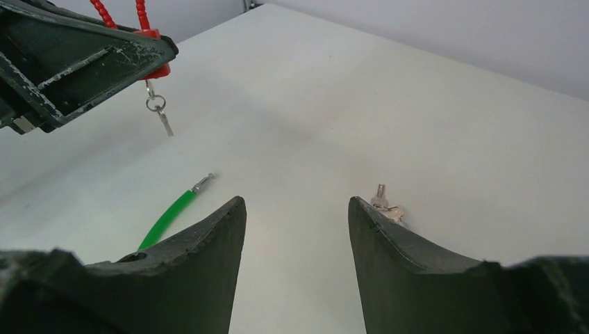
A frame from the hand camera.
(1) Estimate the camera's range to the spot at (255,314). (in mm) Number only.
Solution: 278
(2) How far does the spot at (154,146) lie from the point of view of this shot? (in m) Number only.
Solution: 0.441
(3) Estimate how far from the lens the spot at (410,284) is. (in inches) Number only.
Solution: 2.6
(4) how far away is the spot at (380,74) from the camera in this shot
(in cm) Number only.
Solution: 53.0
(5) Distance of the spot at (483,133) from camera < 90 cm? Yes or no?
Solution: yes
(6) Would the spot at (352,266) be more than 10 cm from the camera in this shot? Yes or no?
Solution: yes
